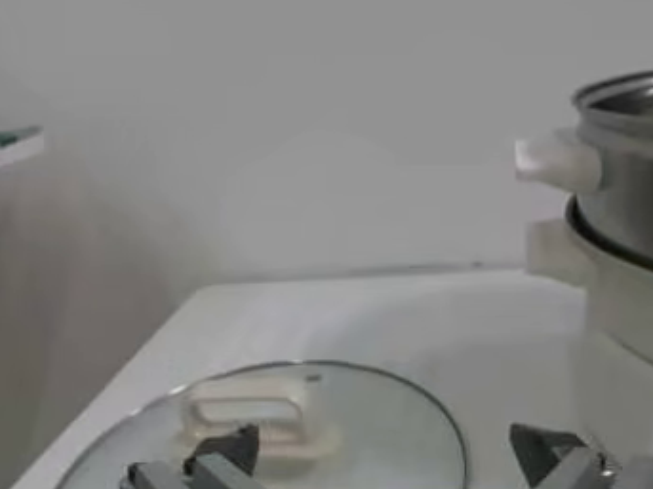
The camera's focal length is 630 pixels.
Q1. How far back from the lens is the surface at column 233, row 107?
A1. 27.8 inches.

Q2. How far back from the lens is the surface at column 117, row 37?
A2. 27.8 inches.

Q3. How far back from the lens is the surface at column 185, row 158?
A3. 29.0 inches.

Q4. How far back from the lens is the surface at column 532, row 99?
A4. 25.3 inches.

Q5. How far back from the lens is the surface at column 256, row 124?
A5. 27.9 inches.

Q6. How far back from the lens is the surface at column 214, row 309?
A6. 27.5 inches.

Q7. So how far is the surface at column 117, row 37 from the surface at column 532, row 99?
A7. 17.7 inches.

Q8. what's the real distance the surface at column 113, row 97 to the surface at column 214, row 309
A8. 10.4 inches.

